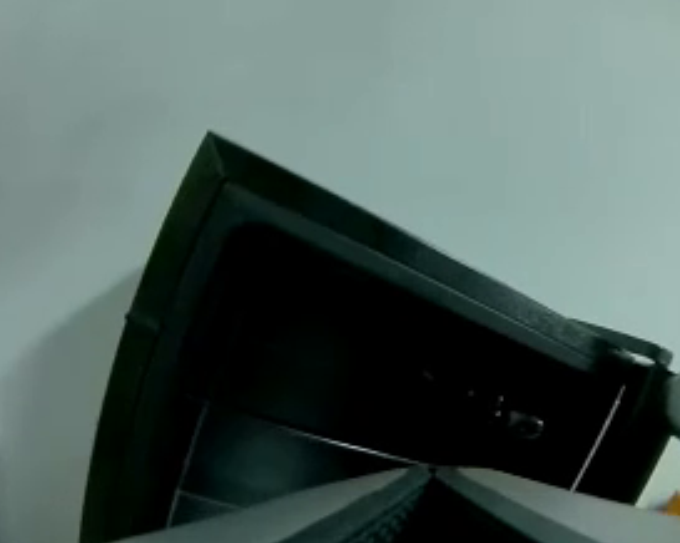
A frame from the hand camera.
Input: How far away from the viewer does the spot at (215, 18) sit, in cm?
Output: 56.6 cm.
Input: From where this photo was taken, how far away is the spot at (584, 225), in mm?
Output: 671 mm.
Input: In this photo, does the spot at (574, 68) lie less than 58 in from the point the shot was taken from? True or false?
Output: True.
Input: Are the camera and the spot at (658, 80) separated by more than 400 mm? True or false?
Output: True.
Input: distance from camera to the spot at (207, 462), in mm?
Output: 535 mm.
